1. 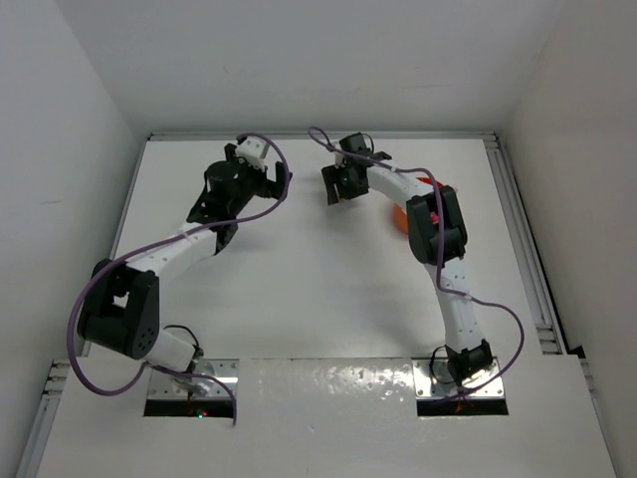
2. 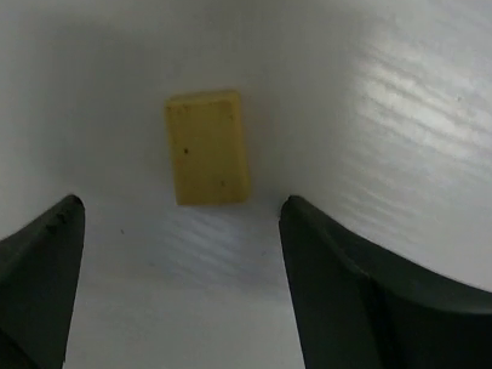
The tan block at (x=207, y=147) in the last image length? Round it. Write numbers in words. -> three centimetres
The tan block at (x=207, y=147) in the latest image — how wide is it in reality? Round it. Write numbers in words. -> two centimetres
